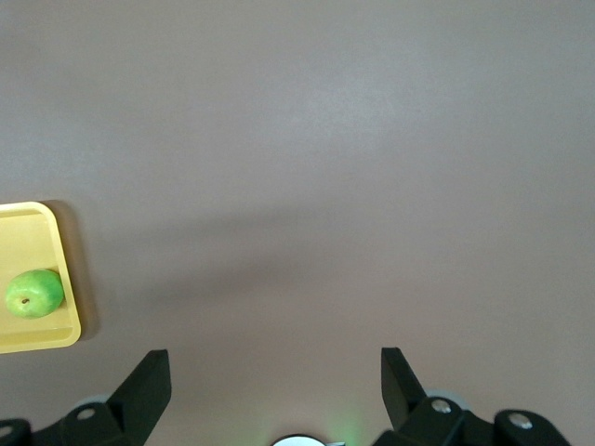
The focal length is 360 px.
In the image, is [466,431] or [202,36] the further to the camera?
[202,36]

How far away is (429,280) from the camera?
0.645 metres

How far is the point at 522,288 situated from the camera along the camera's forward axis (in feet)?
2.122

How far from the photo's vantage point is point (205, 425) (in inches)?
27.87

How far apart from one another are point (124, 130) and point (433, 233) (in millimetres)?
556

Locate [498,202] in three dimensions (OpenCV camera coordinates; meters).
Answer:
(0.343, -0.039, 0.616)

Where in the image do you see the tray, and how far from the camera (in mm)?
(37,339), 648 mm

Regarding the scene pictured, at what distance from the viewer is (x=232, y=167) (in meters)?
0.608

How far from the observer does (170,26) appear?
56.5cm

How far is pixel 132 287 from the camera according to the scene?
0.652 metres

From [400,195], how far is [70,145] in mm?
566

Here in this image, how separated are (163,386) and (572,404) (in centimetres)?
84.9

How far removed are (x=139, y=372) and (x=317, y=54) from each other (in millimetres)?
555

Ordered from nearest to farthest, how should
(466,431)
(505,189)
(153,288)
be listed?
1. (466,431)
2. (505,189)
3. (153,288)

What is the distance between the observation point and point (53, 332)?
0.657 m

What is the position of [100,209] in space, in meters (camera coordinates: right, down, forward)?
(-0.347, -0.026, 0.624)

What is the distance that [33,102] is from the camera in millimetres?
589

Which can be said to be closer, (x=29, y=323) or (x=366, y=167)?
(x=366, y=167)
